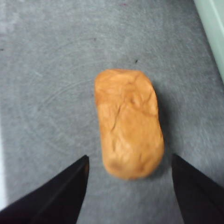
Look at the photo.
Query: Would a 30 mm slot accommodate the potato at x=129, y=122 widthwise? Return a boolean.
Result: False
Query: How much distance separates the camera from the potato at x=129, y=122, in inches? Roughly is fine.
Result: I'd estimate 6 in.
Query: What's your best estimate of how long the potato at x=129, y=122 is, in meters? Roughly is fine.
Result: I'd say 0.09 m.
